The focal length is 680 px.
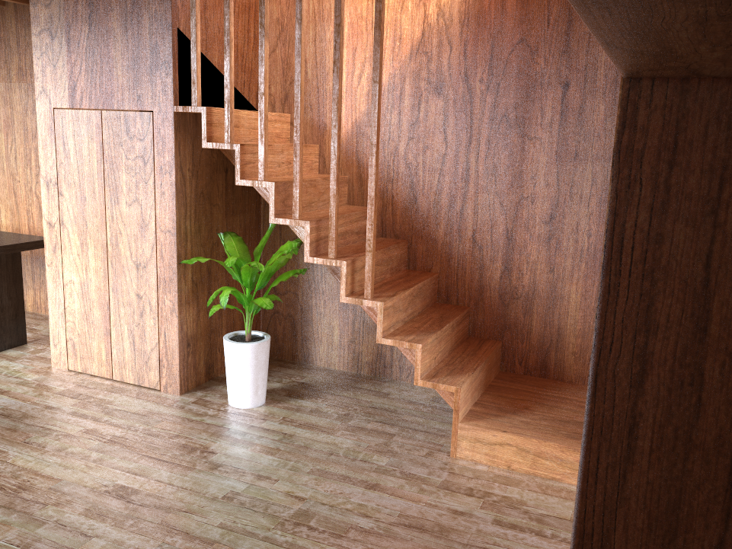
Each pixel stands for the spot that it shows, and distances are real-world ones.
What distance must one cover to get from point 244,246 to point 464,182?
1.29 metres

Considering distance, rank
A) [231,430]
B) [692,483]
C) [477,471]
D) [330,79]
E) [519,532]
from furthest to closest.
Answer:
[330,79] > [231,430] > [477,471] > [519,532] > [692,483]

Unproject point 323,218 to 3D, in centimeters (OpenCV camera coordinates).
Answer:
(-22, -28, 343)

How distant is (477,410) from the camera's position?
10.9 ft

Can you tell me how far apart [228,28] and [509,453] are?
2.45m

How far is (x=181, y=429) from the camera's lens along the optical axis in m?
3.41

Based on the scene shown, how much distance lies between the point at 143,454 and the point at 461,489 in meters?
1.46

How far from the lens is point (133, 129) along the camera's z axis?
144 inches

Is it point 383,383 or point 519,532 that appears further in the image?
point 383,383

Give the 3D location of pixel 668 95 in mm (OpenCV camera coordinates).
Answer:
(146, -86, 322)

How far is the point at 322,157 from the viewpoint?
4.14m

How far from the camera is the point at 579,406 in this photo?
341 centimetres

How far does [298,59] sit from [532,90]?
1.25 m

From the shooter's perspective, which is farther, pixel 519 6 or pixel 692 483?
pixel 519 6

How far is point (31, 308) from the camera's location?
543cm

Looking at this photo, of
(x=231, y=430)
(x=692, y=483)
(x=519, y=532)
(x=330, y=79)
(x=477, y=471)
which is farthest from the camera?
(x=330, y=79)

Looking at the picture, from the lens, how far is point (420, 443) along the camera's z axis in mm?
3335

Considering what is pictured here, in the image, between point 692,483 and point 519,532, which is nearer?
point 692,483

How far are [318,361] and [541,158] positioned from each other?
1.90 meters

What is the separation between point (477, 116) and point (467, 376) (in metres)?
1.44

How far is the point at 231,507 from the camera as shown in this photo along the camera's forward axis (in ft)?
8.92

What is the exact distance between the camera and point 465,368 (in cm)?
338

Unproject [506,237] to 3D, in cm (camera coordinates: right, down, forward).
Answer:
(78, -20, 375)
